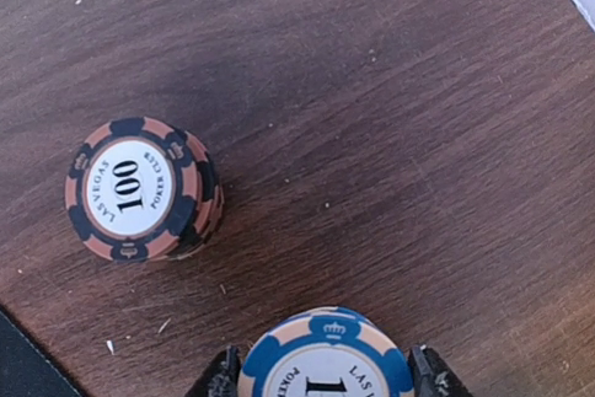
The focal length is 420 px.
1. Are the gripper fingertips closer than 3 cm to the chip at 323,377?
yes
